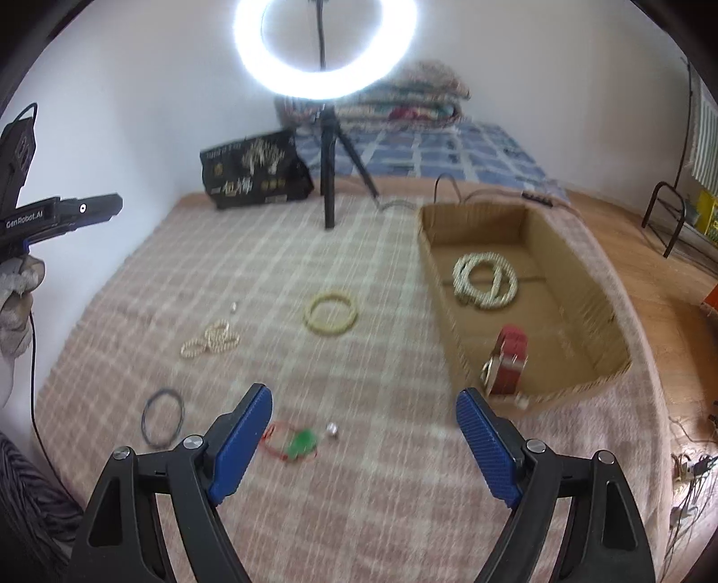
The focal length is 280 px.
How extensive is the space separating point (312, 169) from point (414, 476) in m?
0.716

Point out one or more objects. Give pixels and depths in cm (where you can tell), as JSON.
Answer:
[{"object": "red-corded green pendant", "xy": [299, 442], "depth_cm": 20.7}, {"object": "buckle", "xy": [510, 361], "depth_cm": 17.1}, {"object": "coiled bead strand", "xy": [485, 280]}]

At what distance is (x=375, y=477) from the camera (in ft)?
0.599

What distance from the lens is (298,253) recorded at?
380 mm

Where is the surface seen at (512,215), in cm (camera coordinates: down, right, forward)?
(-13.2, 20.7, 32.2)

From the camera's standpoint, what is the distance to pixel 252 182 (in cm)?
48.1

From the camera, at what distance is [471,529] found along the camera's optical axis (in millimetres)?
143

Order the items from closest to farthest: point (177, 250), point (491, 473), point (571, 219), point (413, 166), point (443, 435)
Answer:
point (491, 473) → point (443, 435) → point (571, 219) → point (177, 250) → point (413, 166)

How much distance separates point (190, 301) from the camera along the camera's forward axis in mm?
337

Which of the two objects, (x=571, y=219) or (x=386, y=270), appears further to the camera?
(x=571, y=219)

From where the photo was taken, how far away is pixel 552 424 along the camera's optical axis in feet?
0.605

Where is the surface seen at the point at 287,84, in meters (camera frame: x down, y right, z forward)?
(-0.341, -0.111, 0.297)

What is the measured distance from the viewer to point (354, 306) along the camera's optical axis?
11.67 inches

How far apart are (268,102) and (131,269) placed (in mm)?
886

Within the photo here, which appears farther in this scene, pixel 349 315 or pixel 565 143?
pixel 565 143

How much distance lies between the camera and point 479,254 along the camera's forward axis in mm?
334

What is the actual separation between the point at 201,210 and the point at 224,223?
151 millimetres

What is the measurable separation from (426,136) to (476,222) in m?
0.761
